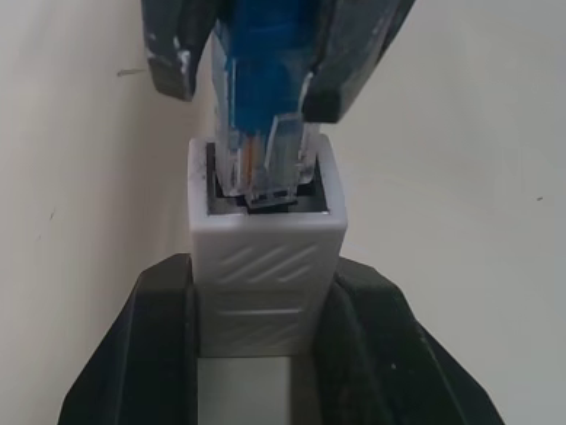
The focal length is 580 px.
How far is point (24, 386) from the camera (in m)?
0.097
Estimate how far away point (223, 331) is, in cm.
8.9
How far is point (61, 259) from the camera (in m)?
0.114
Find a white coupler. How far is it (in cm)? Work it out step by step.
Location: (264, 268)
Edges: (192, 248), (340, 245)
Span in the image = √((340 - 192)² + (248 - 245)²) = 148 px
Real span ≈ 1.9 cm
Distance from the camera = focal length · real span / span in the image = 580 · 1.9 / 148 = 7.4 cm
